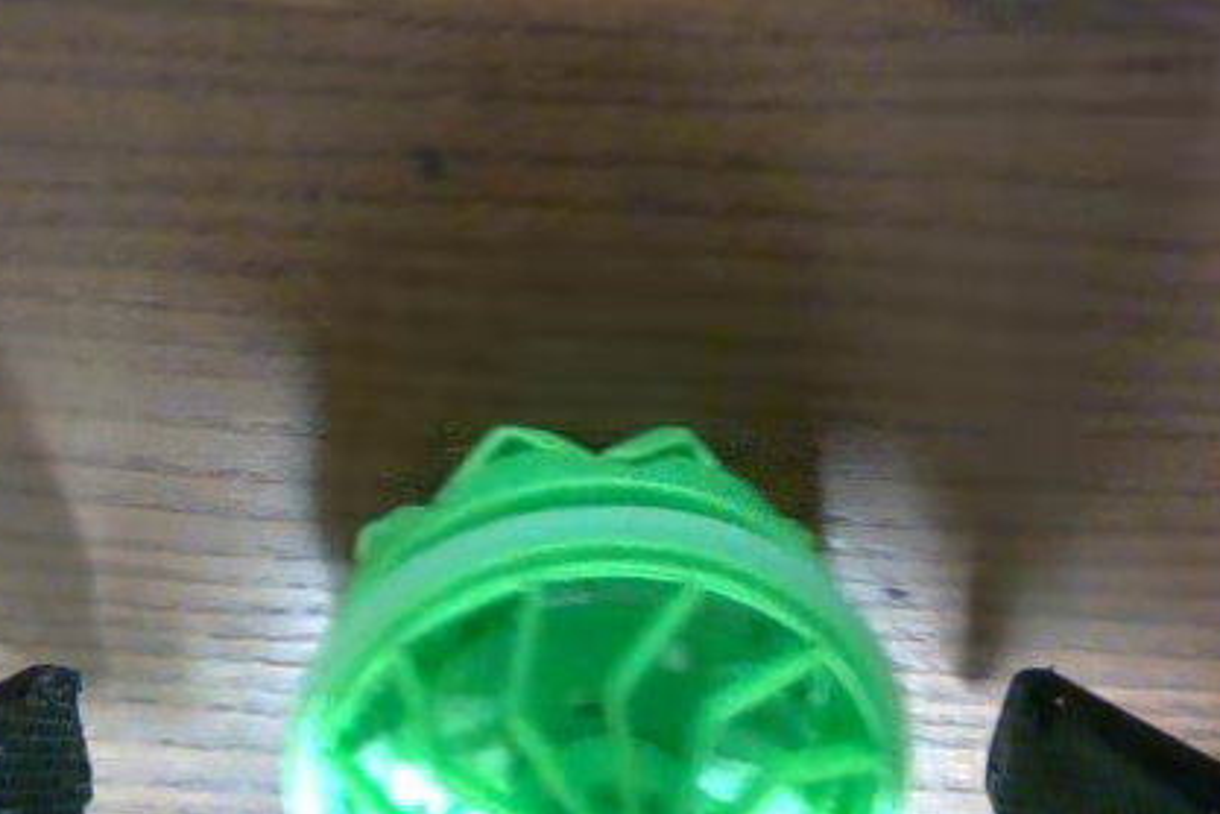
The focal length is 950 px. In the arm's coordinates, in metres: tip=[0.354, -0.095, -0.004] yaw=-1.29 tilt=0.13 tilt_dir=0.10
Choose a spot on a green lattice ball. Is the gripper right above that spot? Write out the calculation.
Green lattice ball: pixel (589, 692)
Going straight down, the gripper lands at: (516, 722)
Gap right in the picture ≈ 0.005 m
Gap up in the picture ≈ 0.017 m
Picture right, in the arm's axes = (cos(yaw), sin(yaw)) = (cos(-1.29), sin(-1.29)) = (0.277, -0.961)
Picture up, in the arm's axes = (-sin(yaw), cos(yaw)) = (0.961, 0.277)
Move = gap right · picture right + gap up · picture up = 0.005 · (0.277, -0.961) + 0.017 · (0.961, 0.277) = (0.018, 0.000) m
Goal = tip + move = (0.354, -0.095) + (0.018, 0.000) = (0.372, -0.095) m
Length of the move = √(0.018² + 0.000²) = 0.018 m
Lined up (within 0.02 m)? 0.018 < 0.02, so yes
